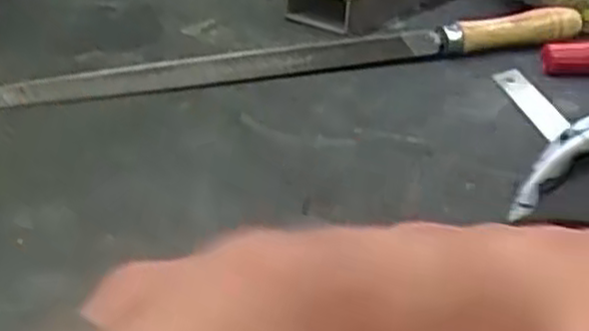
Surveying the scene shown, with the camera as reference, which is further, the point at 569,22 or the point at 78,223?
the point at 569,22

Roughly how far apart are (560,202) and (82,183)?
0.19 meters

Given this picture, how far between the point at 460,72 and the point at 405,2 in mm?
110

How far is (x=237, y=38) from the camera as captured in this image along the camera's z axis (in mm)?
458

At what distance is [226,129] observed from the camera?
0.35 meters

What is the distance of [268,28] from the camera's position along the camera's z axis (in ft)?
1.56

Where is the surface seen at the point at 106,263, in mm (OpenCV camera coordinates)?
(-64, 33, 262)

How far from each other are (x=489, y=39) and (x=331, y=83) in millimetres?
111

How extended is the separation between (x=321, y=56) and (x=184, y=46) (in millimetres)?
86

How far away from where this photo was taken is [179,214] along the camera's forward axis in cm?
28.6

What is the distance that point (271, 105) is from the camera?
37.3 cm

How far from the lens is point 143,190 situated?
30.1cm

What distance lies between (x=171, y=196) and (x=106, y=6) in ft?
0.81

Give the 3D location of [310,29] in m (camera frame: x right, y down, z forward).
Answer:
(0.010, -0.083, 0.474)

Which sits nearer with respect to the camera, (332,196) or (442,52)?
(332,196)

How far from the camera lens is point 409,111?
0.37 m

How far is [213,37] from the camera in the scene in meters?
0.46

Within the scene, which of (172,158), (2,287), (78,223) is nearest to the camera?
(2,287)

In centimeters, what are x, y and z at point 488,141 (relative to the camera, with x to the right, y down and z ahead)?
(8.8, -1.1, 34.7)

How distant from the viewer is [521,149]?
1.094 feet

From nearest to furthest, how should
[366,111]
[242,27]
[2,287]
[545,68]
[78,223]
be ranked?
[2,287]
[78,223]
[366,111]
[545,68]
[242,27]

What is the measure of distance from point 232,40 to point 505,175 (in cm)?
20.3

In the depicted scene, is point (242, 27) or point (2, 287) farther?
point (242, 27)
